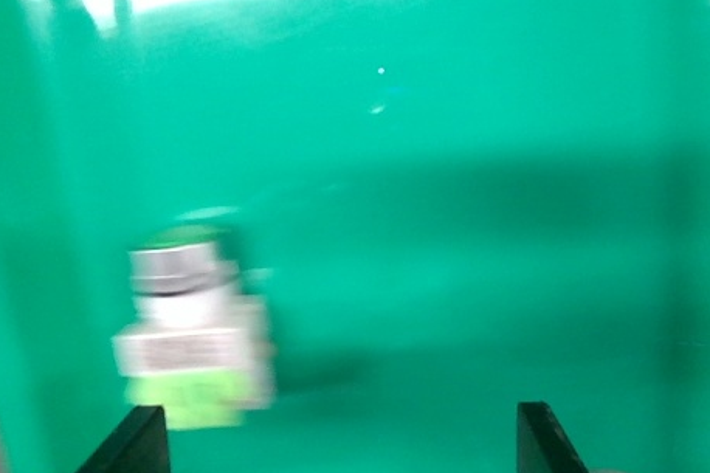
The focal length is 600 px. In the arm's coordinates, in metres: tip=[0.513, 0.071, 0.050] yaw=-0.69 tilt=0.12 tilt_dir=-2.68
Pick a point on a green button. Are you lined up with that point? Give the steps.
Green button: pixel (193, 351)
Where the gripper would land: (362, 355)
Gap right in the image ~ -0.052 m
Gap up in the image ~ 0.014 m
Image right, in the arm's axes = (cos(yaw), sin(yaw)) = (cos(-0.69), sin(-0.69)) = (0.771, -0.637)
Image up, in the arm's axes = (-sin(yaw), cos(yaw)) = (0.637, 0.771)
Move = gap right * image right + gap up * image up = -0.052 * (0.771, -0.637) + 0.014 * (0.637, 0.771) = (-0.031, 0.044) m
Goal = tip + move = (0.513, 0.071) + (-0.031, 0.044) = (0.482, 0.115) m
Length of the move = sqrt((-0.031)**2 + 0.044**2) = 0.054 m
Lined up (within 0.02 m)? 0.054 >= 0.02, so no
